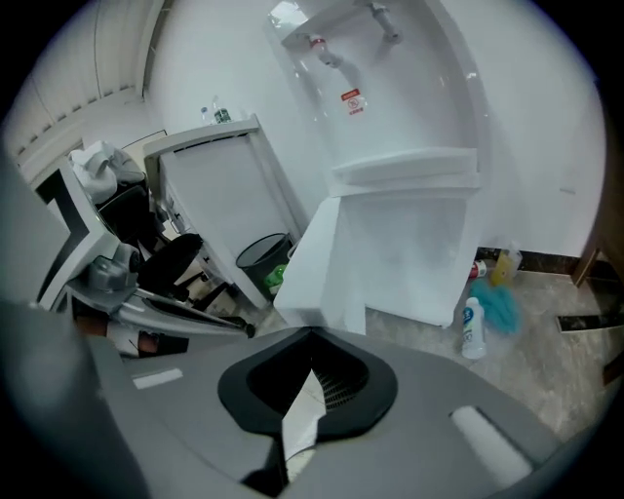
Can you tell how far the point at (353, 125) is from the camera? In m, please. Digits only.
0.207
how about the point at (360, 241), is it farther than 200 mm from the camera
yes
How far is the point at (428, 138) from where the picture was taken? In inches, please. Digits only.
6.1
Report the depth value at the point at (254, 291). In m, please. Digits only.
0.648
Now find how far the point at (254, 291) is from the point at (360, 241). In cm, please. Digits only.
54.2
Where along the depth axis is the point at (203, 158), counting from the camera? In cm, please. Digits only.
43.2
